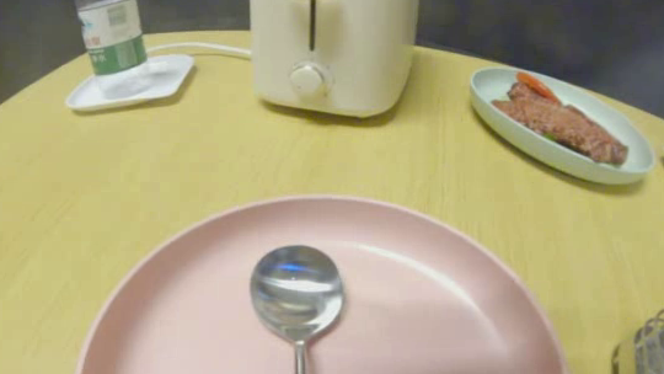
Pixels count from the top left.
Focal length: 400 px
What is the depth value of pixel (x=439, y=163)? (in cm) A rough figure will do.
31
Estimate how far from the lens the small white tray located at (x=167, y=78) is. (in cm) A rough figure will do.
43
Find the depth of the spoon located at (x=298, y=300). (in cm) A rough figure will do.
18
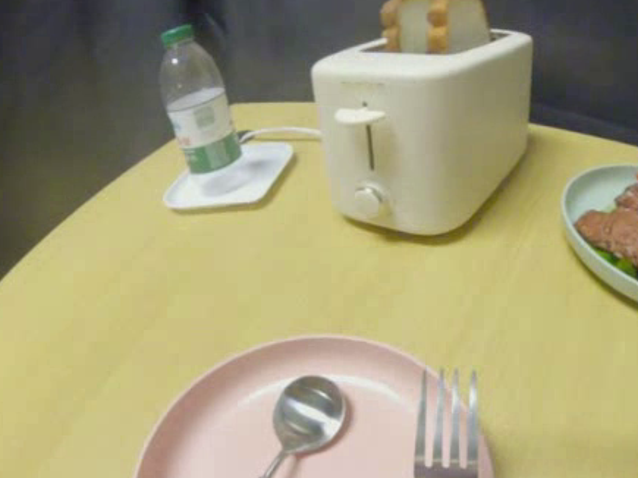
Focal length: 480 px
What is the depth value of pixel (x=206, y=75)? (in cm) A rough figure will do.
47
Estimate how far from the lens pixel (x=512, y=270) is. (in cm) A rough figure will do.
35
Find the depth of the pink plate located at (x=200, y=440). (in cm) A rough figure will do.
27
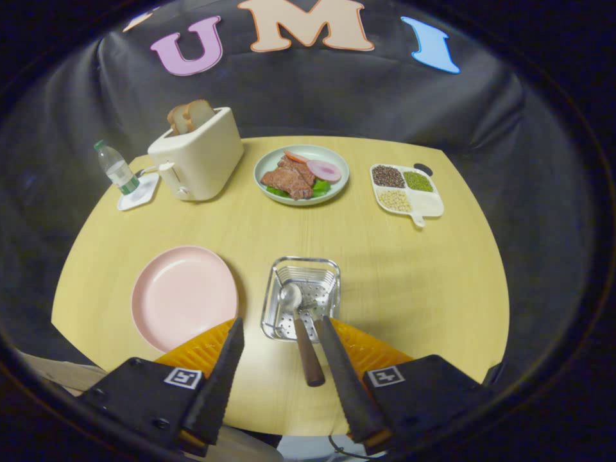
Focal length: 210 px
What is the depth value of pixel (x=382, y=371)? (in cm) A rough figure will do.
6
Estimate how far from the lens pixel (x=464, y=232) is. (in cm) A rough figure will do.
37
Find the depth of the pink plate located at (x=184, y=297). (in cm) A rough figure will do.
29
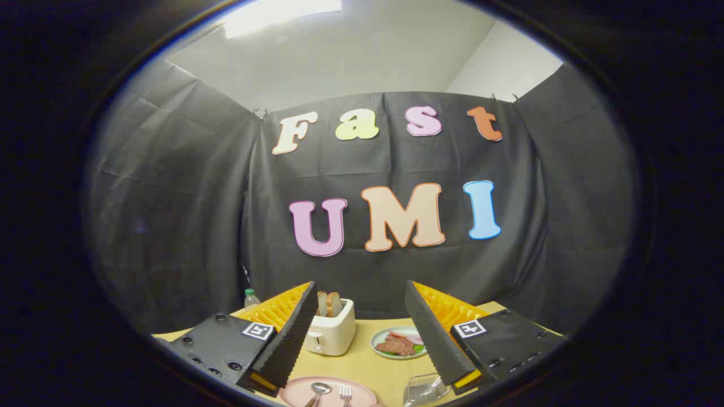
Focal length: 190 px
What is the depth value of pixel (x=274, y=294)? (in cm) A rough figure will do.
84
Estimate how far from the lens the small bottle located at (x=251, y=298) is. (in cm) A rough figure will do.
43
Find the depth of the cream toaster located at (x=331, y=333). (in cm) A rough figure will do.
37
